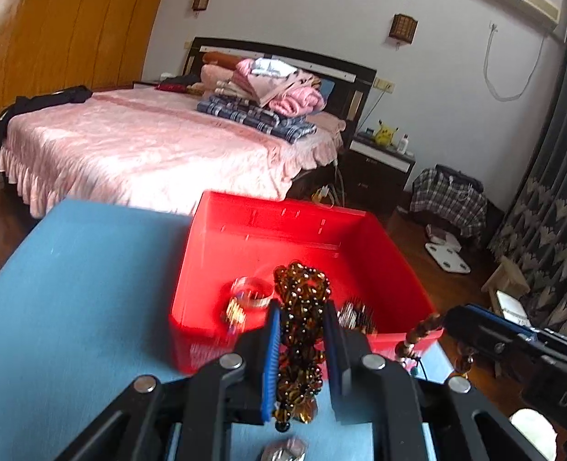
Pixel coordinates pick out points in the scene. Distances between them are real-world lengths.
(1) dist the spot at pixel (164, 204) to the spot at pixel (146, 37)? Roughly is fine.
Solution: Straight line: 3.4 m.
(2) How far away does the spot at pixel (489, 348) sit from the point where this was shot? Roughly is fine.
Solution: Depth: 0.1 m.
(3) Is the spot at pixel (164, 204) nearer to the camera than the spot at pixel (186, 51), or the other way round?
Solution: The spot at pixel (164, 204) is the nearer one.
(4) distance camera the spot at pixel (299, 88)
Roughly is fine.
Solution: Around 1.2 m.
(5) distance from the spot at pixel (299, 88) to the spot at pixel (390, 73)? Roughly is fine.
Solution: 1.2 m or so.
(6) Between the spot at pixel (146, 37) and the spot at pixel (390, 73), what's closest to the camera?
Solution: The nearer one is the spot at pixel (390, 73).
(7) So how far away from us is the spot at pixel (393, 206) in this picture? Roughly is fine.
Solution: About 2.0 m.
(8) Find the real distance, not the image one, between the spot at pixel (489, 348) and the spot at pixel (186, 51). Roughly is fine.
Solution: approx 3.4 m
